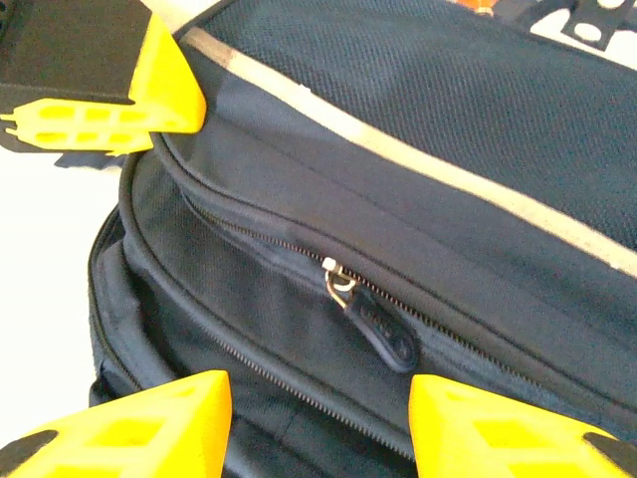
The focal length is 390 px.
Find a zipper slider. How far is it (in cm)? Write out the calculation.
Pixel: (383, 329)
Edges: (325, 259), (414, 367)
Apparent size = sqrt((414 - 325)^2 + (367 - 259)^2) = 140 px
Real size ≈ 4.4 cm
Distance from the camera = focal length * real size / apparent size = 390 * 4.4 / 140 = 12.3 cm
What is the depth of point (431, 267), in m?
0.124
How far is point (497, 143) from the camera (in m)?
0.146
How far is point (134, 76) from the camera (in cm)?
12.7
